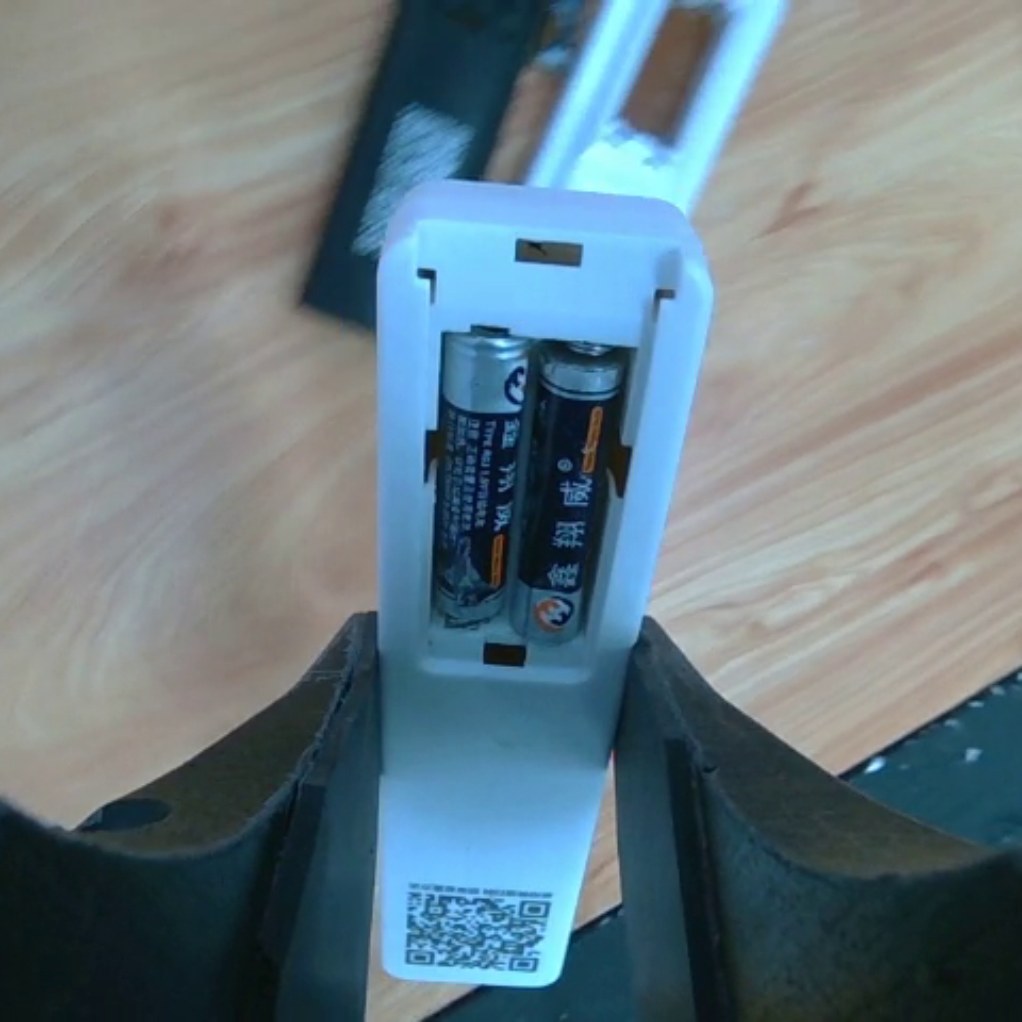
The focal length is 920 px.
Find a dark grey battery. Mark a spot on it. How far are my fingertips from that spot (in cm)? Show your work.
Where the fingertips would meet: at (506, 627), depth ~ 14.9 cm
Dark grey battery: at (482, 356), depth ~ 10.3 cm
Forward = object depth - fingertip depth = 10.3 - 14.9 = -4.6 cm
Right of the fingertips ~ -0.2 cm
Down from the fingertips ~ -3.6 cm
Distance = sqrt(forward**2 + right**2 + down**2) = sqrt((-4.6)**2 + (-0.2)**2 + (-3.6)**2) = 5.8 cm
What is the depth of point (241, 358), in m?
0.272
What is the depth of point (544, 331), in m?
0.101
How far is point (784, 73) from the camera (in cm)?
29.1
